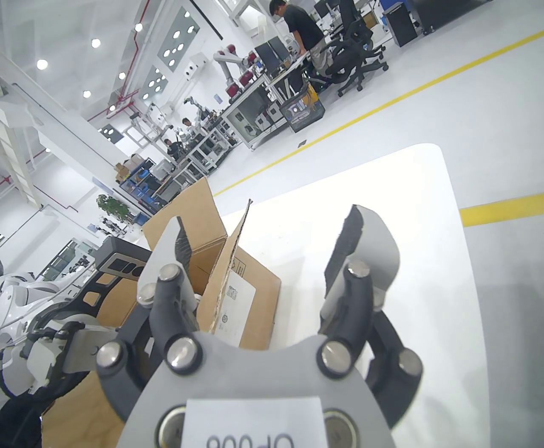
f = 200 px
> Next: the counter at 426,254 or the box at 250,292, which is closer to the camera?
the counter
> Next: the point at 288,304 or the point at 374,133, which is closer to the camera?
the point at 288,304
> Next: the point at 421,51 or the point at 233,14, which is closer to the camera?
the point at 421,51
